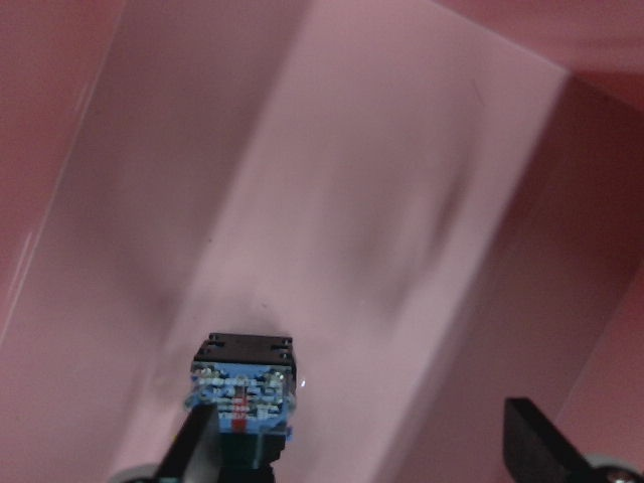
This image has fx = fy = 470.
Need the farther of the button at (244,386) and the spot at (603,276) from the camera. the spot at (603,276)
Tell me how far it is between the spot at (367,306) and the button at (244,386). 5.8 cm
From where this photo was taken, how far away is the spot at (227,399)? 15.4 cm
